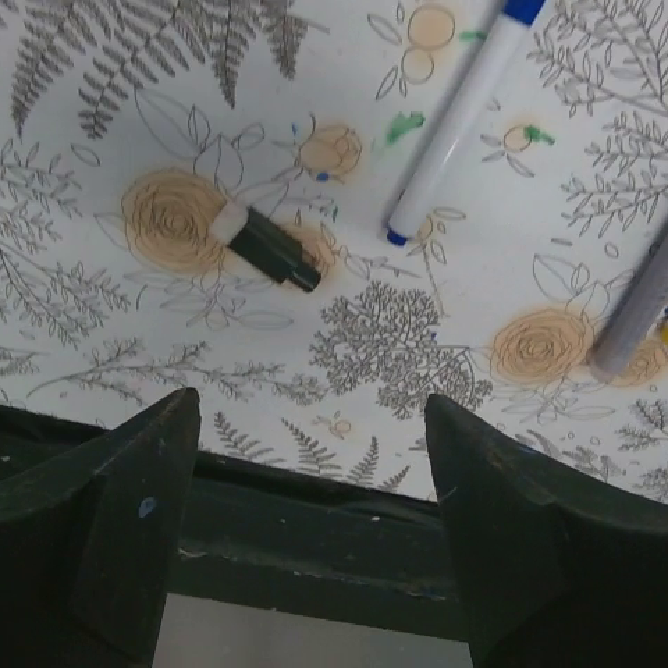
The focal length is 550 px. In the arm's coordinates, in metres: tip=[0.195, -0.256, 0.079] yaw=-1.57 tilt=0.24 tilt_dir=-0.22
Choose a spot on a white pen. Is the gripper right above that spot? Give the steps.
White pen: at (500, 56)
Where the gripper would land: (303, 297)
Error right in the picture ≈ 0.054 m
Error up in the picture ≈ 0.077 m
Picture right, in the arm's axes = (cos(yaw), sin(yaw)) = (cos(-1.57), sin(-1.57)) = (0.001, -1.000)
Picture up, in the arm's axes = (-sin(yaw), cos(yaw)) = (1.000, 0.001)
Move = error right × picture right + error up × picture up = 0.054 × (0.001, -1.000) + 0.077 × (1.000, 0.001) = (0.077, -0.054) m
New position = tip + move = (0.195, -0.256) + (0.077, -0.054) = (0.272, -0.310) m
Distance to move = √(0.077² + (-0.054)²) = 0.094 m
Lined up (within 0.02 m)? 0.094 ≥ 0.02, so no
